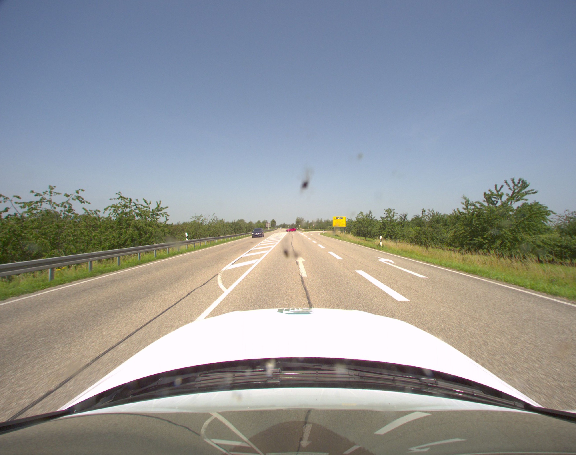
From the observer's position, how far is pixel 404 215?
6378cm

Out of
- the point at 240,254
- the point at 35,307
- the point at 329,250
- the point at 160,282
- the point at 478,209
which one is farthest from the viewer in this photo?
the point at 478,209

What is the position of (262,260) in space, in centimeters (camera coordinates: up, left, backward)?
(-166, 148, -1071)

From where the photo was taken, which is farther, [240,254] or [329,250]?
[329,250]

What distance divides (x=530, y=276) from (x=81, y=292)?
46.3 feet

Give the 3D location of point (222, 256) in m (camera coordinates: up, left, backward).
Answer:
(-1.75, 4.11, -12.80)

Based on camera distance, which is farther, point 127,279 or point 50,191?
point 50,191

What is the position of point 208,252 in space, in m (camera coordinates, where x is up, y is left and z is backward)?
(-1.83, 6.03, -15.51)

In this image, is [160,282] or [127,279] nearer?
[160,282]

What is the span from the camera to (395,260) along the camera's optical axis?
11740 mm

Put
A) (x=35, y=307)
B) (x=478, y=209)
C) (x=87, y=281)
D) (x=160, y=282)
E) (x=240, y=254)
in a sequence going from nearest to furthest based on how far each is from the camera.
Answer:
(x=35, y=307)
(x=160, y=282)
(x=87, y=281)
(x=240, y=254)
(x=478, y=209)

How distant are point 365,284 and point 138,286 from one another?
643cm

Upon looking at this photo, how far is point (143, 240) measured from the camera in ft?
68.2

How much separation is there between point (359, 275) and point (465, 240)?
20.4 m

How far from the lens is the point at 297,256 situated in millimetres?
12048

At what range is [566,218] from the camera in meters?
34.8

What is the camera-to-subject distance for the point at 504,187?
20.5 meters

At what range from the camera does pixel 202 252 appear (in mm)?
15799

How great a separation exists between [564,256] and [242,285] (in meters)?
30.9

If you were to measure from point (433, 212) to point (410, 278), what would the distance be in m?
73.0

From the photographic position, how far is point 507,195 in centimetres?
2014

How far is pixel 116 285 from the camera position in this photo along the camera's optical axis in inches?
249

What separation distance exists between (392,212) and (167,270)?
36.5m
